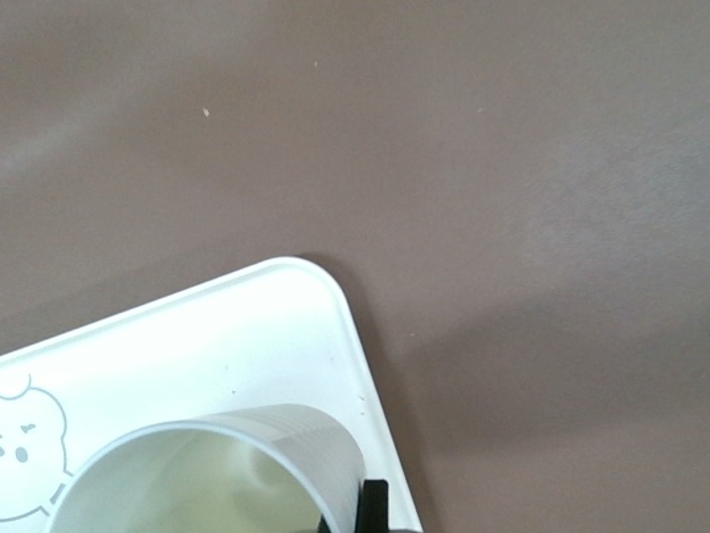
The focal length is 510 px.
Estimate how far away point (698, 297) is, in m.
0.251
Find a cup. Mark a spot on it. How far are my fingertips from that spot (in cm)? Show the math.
Where the fingertips would meet: pixel (358, 507), depth ~ 16.4 cm
Cup: pixel (175, 491), depth ~ 17.4 cm
Forward = object depth - fingertip depth = 17.4 - 16.4 = 1.0 cm
Right of the fingertips ~ -6.3 cm
Down from the fingertips ~ -0.2 cm
Distance = sqrt(forward**2 + right**2 + down**2) = sqrt(1.0**2 + (-6.3)**2 + (-0.2)**2) = 6.4 cm
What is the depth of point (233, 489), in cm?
19.3
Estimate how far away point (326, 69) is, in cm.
26.6
